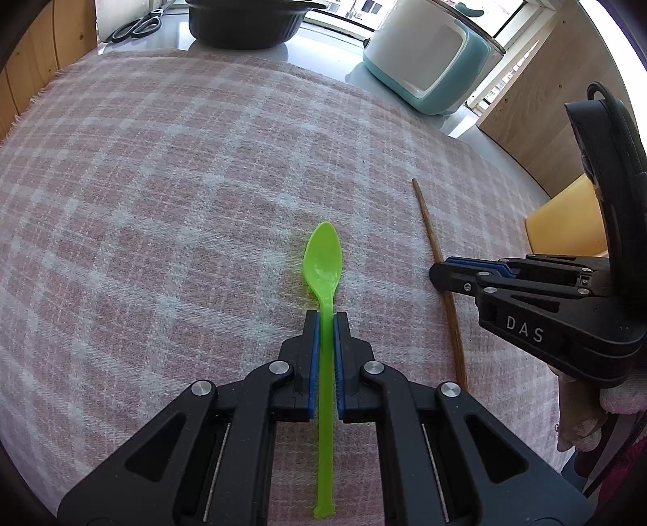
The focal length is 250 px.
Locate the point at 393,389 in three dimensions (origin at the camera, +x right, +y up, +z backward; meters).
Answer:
(0.021, -0.041, -0.067)

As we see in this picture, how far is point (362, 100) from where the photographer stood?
22.7 cm

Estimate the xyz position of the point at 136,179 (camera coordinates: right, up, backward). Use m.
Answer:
(-0.118, 0.048, -0.118)

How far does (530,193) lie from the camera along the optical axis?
35.2cm

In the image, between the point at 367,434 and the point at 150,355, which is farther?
the point at 367,434

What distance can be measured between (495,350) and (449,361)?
6.4 cm

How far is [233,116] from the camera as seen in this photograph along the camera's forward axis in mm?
161

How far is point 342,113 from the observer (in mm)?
204

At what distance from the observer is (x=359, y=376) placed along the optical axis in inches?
3.01

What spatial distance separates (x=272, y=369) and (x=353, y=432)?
7.5cm

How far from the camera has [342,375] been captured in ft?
0.250

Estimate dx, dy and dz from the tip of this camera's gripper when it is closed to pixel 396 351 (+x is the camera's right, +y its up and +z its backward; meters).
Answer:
(0.044, -0.022, -0.007)

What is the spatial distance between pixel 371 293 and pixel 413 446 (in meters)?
0.105

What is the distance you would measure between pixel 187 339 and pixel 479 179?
33.0cm

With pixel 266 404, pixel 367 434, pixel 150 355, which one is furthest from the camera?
pixel 367 434

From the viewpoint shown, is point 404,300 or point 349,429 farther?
point 404,300

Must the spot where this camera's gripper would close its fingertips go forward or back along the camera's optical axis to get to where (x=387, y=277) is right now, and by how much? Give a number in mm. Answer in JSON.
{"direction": "forward", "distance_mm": 23}

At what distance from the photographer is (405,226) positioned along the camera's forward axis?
0.176 m

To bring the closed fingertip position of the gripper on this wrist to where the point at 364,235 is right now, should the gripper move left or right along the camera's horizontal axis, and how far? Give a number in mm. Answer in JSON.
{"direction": "right", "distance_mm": 26}

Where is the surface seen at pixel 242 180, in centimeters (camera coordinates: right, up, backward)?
(-5.1, 4.6, -14.3)

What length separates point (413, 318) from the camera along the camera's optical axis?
150 millimetres

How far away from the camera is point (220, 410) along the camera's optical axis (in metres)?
0.061

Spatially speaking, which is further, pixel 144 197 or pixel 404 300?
pixel 404 300

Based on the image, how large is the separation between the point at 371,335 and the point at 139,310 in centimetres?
12.7

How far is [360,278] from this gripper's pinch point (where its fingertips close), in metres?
0.034

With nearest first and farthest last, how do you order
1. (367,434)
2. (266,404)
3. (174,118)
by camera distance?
1. (266,404)
2. (367,434)
3. (174,118)

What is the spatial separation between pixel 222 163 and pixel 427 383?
19.4cm
